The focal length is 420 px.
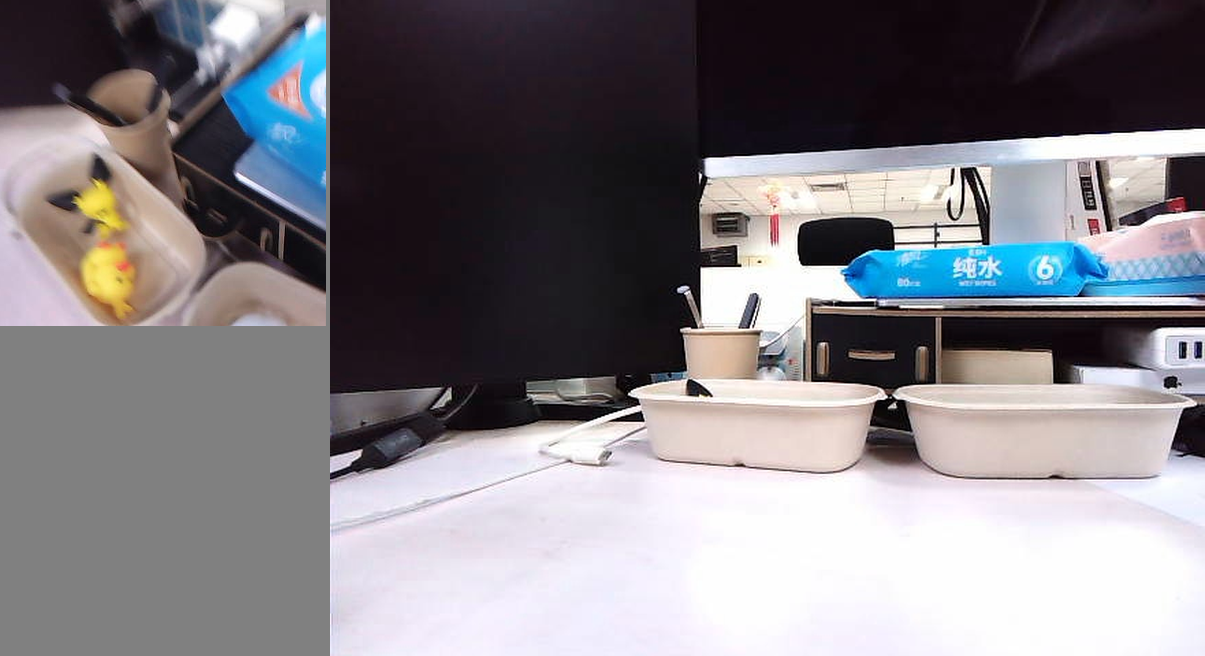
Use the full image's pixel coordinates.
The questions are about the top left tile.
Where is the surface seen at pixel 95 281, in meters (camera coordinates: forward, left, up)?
(0.368, 0.057, -0.101)

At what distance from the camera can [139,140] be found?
15.82 inches

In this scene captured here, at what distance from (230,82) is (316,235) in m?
0.150

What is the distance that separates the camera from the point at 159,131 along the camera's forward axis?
16.10 inches

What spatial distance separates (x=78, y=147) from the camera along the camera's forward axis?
51.3cm

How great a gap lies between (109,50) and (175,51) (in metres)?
0.197

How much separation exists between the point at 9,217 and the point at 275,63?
0.317 meters

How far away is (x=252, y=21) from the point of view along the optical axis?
1.505 feet

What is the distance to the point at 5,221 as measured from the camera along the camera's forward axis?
1.531ft

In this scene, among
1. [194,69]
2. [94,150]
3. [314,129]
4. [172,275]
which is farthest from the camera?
[194,69]

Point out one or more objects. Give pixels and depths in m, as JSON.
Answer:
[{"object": "yellow duck", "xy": [107, 275], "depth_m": 0.367}, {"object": "yellow black-eared plush", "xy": [95, 203], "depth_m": 0.418}]

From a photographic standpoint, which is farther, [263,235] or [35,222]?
[35,222]

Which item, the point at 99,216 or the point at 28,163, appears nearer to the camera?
the point at 99,216

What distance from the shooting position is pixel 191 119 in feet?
1.132

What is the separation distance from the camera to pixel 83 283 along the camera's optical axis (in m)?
0.379

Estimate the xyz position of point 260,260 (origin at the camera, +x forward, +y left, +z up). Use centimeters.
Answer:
(37.6, -8.8, -8.9)

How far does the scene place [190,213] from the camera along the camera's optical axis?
0.385m

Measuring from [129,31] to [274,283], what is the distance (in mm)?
419
